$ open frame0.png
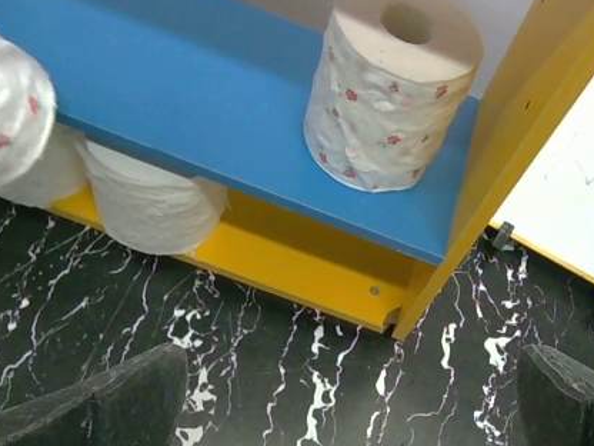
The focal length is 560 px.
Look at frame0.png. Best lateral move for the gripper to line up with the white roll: right.
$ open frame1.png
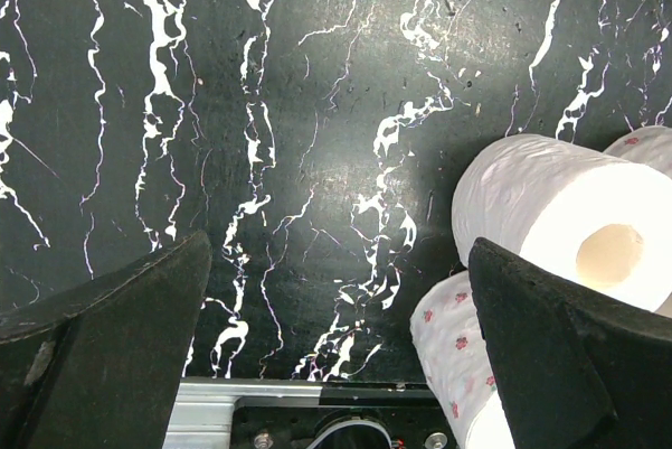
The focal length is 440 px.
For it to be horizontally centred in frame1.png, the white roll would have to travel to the left.
